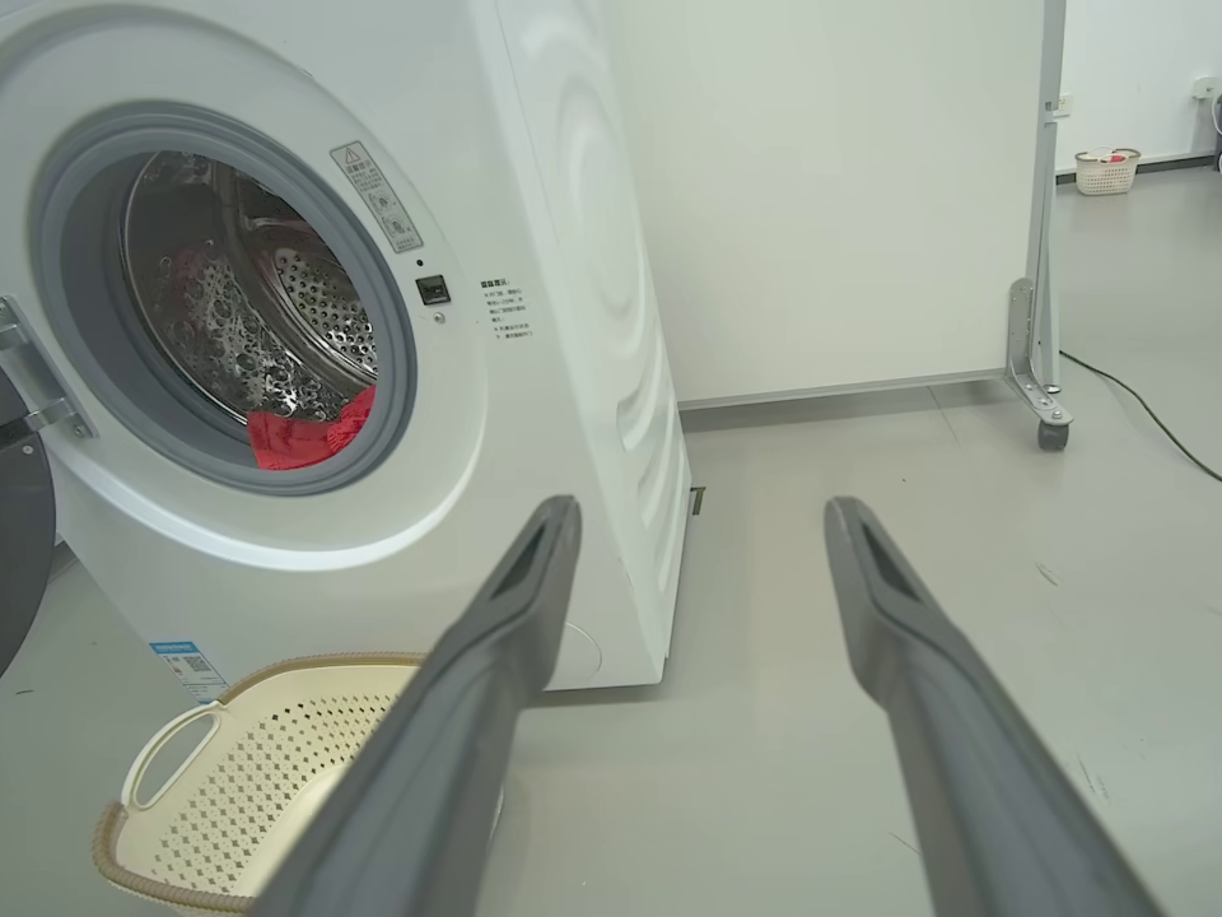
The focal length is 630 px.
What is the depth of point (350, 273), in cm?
45.1
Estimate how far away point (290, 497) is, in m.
0.564
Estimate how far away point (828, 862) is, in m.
0.472
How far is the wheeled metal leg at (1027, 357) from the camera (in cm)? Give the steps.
True size ≈ 25.0 cm
Endpoints: (1009, 293), (1053, 450)
Size in pixels = √((1053 - 1009)² + (450 - 293)²) = 163 px
Depth = focal length · true size / size in pixels = 630 · 25.0 / 163 = 96.6 cm
